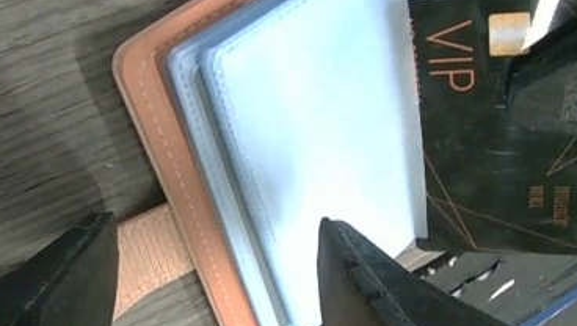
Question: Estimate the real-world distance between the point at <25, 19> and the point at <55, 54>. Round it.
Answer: About 0.01 m apart.

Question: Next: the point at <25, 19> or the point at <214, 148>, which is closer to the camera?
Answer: The point at <25, 19>, by the look of it.

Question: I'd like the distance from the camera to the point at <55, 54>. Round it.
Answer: Depth: 0.13 m.

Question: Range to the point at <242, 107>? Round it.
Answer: Maybe 0.14 m.

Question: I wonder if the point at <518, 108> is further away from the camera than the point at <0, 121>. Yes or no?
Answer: yes

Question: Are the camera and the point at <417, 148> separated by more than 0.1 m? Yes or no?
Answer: yes

